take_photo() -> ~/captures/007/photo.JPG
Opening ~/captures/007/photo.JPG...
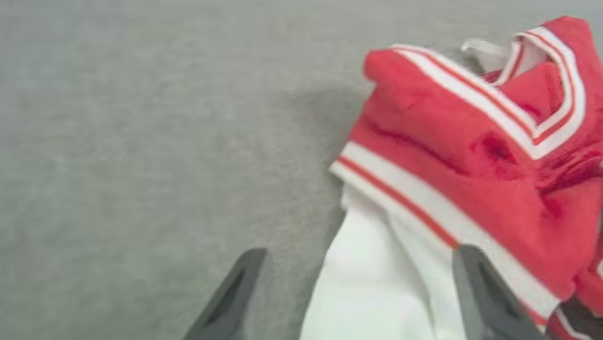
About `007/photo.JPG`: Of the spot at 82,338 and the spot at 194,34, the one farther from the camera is the spot at 194,34.
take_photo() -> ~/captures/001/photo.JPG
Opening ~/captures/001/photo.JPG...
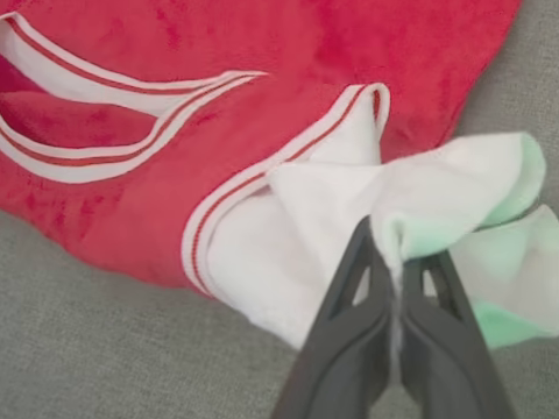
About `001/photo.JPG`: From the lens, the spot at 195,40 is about 27 centimeters away.
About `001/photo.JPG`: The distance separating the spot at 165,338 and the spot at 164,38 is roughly 14 centimeters.
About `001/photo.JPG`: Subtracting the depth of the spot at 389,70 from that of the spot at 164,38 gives 4 centimeters.
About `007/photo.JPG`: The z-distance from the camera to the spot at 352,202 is 21 centimeters.
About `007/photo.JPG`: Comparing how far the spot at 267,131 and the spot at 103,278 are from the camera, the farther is the spot at 267,131.
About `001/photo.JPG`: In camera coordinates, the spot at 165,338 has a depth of 25 centimeters.
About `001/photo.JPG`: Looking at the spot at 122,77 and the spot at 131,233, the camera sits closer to the spot at 131,233.
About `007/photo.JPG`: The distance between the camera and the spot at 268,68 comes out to 26 centimeters.
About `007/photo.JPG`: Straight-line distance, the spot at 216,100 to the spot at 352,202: 8 centimeters.
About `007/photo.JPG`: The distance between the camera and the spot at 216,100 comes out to 23 centimeters.
